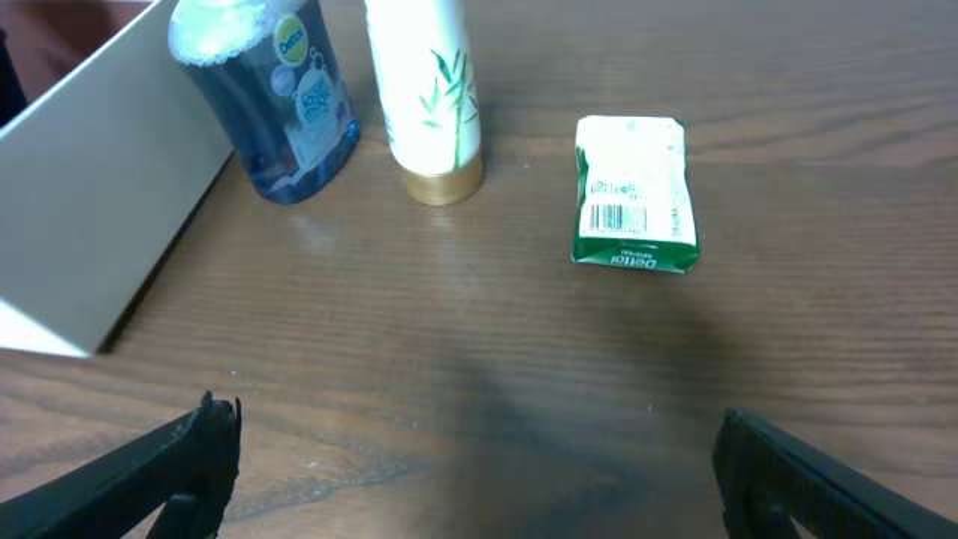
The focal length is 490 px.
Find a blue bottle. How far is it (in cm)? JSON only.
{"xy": [250, 47], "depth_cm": 21.5}
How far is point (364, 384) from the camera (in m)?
0.215
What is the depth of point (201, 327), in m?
0.239
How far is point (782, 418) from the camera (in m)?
0.194
